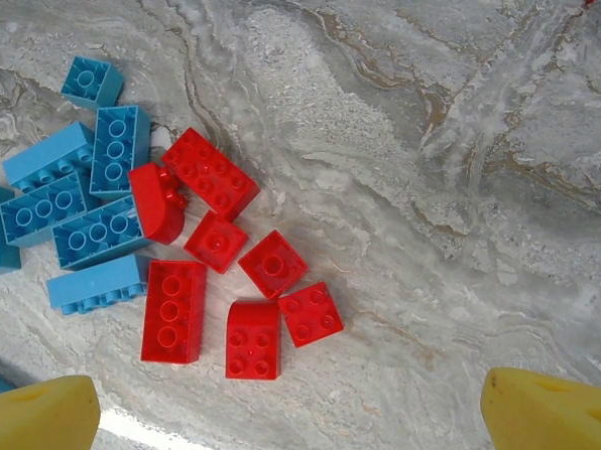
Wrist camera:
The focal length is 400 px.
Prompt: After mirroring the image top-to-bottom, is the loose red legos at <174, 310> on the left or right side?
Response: Left

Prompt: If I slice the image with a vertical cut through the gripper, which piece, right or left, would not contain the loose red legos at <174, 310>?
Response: Right

